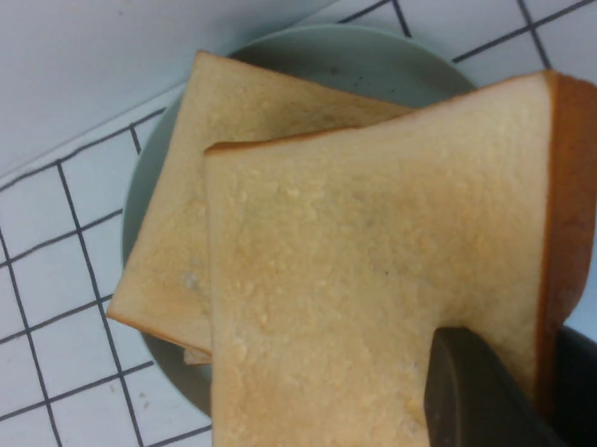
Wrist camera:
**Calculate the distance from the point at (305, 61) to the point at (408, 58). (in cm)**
about 5cm

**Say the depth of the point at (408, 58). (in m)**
about 0.26m

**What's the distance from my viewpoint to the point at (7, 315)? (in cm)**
about 32cm

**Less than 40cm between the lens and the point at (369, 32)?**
yes

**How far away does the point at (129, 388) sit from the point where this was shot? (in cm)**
about 30cm

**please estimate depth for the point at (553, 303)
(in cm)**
about 10cm

